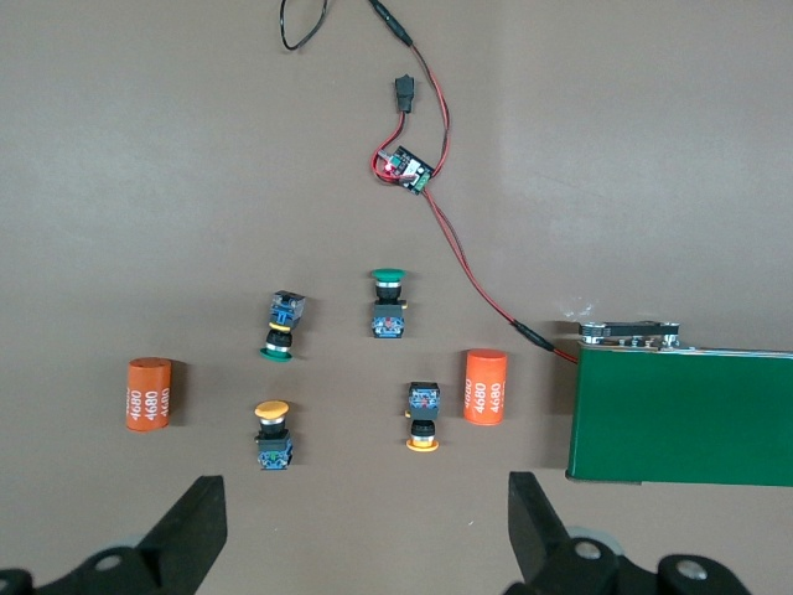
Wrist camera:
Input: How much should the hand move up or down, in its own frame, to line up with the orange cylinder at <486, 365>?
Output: For the arm to point straight at the orange cylinder at <486, 365>, its up/down shift in the gripper's own frame is 0.041 m down.
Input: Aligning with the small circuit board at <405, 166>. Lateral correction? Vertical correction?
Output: You'd go 0.016 m to the right and 0.183 m up.
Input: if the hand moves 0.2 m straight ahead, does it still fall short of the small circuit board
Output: yes
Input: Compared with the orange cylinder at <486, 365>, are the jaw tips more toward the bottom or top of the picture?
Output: The jaw tips are nearer the bottom of the picture than the orange cylinder at <486, 365>.
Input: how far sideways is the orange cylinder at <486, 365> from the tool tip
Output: Should be 0.107 m to the right.
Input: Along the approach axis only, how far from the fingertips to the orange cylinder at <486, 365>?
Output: Approx. 0.377 m.
